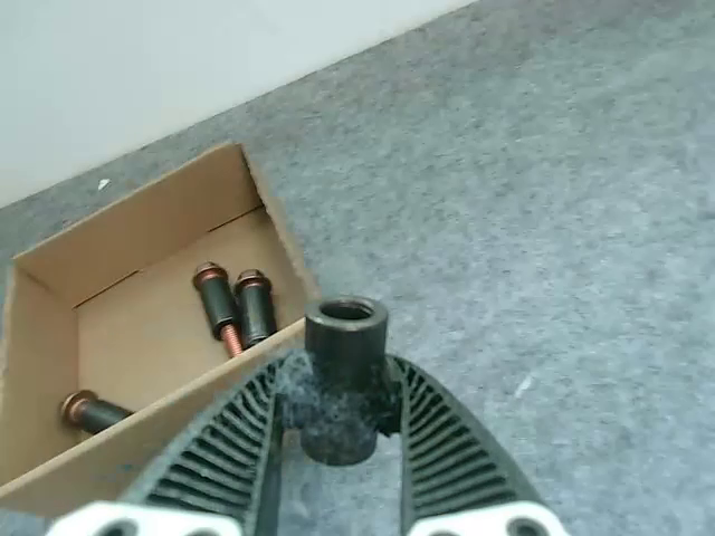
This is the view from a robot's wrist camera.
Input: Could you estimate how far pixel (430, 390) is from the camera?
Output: Around 10.8 centimetres
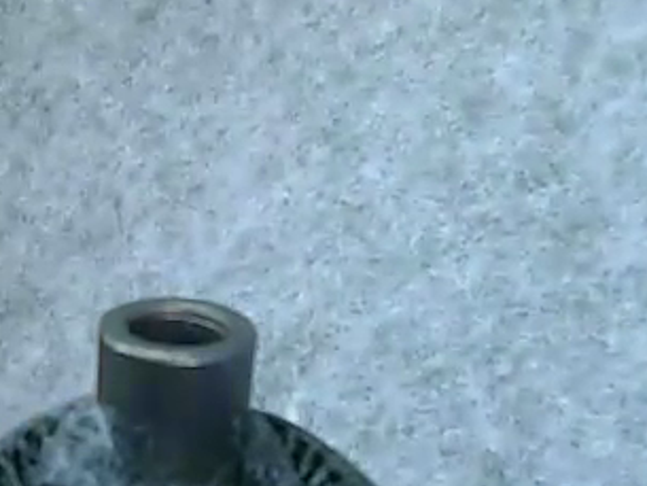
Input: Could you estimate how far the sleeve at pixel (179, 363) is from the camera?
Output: Around 10.0 centimetres
